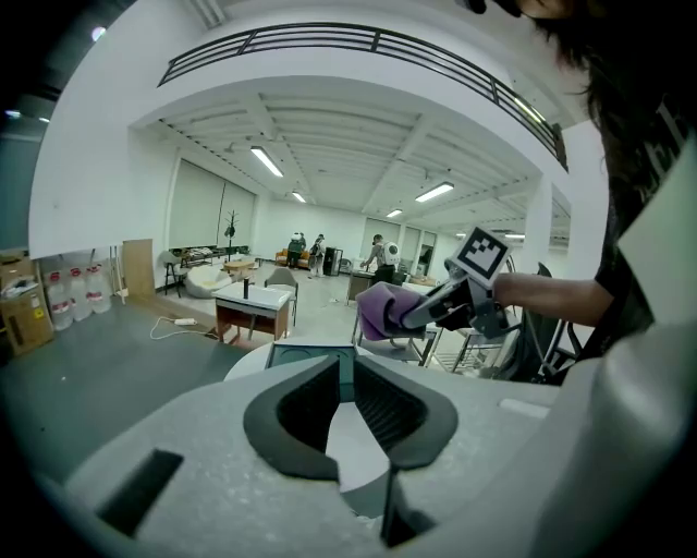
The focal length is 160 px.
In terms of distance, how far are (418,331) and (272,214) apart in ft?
19.12

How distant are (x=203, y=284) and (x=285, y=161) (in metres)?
2.98

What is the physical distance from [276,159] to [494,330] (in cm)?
414.6

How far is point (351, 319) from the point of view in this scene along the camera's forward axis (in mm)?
2904

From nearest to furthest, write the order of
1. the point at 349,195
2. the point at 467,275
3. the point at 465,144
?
the point at 467,275 → the point at 465,144 → the point at 349,195

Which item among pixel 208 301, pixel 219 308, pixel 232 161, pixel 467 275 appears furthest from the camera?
pixel 232 161

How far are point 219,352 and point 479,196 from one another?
467.0 centimetres

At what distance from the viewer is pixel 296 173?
3.58m

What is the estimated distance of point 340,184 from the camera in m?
4.09

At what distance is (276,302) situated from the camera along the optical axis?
4.207ft

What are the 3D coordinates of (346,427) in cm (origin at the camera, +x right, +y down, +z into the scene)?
(-0.6, 33.3, 28.4)

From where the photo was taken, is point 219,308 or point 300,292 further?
point 300,292

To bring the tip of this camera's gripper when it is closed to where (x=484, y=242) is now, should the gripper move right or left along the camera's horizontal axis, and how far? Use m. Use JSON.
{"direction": "right", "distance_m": 0.166}

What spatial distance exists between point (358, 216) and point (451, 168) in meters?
3.17

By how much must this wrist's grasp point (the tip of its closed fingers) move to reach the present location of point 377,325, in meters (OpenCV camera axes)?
(0.035, 0.024, 0.139)

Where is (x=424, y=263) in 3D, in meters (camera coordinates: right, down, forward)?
(2.296, -0.388, 4.796)

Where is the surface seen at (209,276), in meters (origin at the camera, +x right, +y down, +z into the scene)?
(-2.808, 0.010, 2.725)

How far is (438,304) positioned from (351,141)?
9.295 feet

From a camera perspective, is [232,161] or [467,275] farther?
[232,161]

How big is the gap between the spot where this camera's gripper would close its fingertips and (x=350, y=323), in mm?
2772

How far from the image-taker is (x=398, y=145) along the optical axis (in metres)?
2.01

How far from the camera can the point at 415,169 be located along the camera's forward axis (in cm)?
261.4

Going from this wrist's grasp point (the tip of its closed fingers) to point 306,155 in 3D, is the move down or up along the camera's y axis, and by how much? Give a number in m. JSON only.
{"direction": "up", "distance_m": 2.439}

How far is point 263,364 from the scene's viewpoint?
42.1 cm

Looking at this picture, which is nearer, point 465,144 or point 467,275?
point 467,275

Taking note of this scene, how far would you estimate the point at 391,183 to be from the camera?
345.8 cm

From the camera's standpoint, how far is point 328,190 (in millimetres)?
4597
